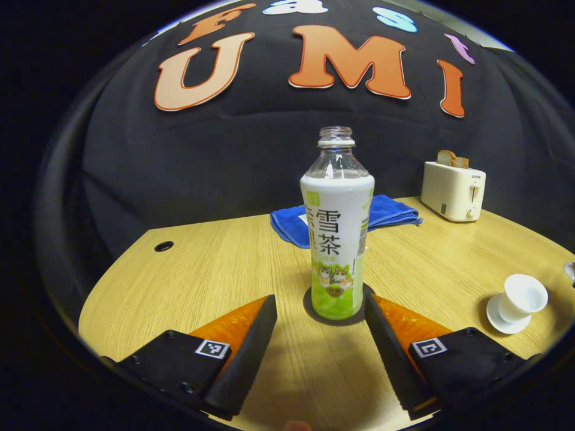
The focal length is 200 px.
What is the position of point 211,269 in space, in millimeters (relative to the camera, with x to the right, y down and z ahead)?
(-149, 113, 334)

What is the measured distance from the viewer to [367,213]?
0.477 feet

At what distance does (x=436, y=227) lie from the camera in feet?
1.30

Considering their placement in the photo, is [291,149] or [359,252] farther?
[291,149]

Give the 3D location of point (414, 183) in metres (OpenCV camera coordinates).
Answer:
(0.475, -0.144, 0.600)

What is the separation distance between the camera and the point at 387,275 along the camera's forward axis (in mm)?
261

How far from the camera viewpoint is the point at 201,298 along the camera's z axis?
25.3 centimetres

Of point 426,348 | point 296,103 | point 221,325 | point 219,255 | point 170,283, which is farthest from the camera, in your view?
point 296,103

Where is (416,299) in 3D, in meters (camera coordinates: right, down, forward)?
(0.170, 0.131, 0.194)

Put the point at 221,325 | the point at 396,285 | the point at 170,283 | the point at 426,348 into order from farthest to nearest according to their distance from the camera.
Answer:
the point at 170,283 → the point at 396,285 → the point at 221,325 → the point at 426,348

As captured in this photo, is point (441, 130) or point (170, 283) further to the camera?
point (441, 130)

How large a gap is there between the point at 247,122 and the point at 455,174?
0.60 meters

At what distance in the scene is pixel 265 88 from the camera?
41.4 centimetres

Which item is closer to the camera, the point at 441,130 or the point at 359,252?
the point at 359,252

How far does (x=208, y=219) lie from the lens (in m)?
0.57

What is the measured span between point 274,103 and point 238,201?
0.33 metres

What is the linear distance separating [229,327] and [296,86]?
22.71 inches

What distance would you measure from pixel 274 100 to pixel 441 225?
1.990 ft

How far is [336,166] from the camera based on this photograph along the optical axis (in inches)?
5.32

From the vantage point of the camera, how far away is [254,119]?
0.46m

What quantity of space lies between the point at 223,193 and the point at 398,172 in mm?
581

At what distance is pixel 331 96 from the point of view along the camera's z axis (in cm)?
43.6

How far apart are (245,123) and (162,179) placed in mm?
311
